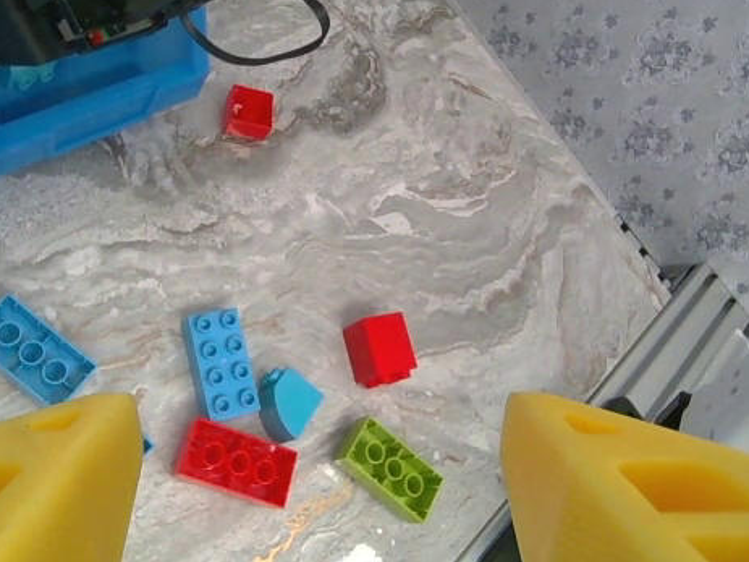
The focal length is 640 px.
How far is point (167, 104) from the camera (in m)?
0.426
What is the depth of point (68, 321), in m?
0.371
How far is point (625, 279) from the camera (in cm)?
58.2
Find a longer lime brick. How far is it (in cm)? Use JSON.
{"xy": [374, 455], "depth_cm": 39.6}
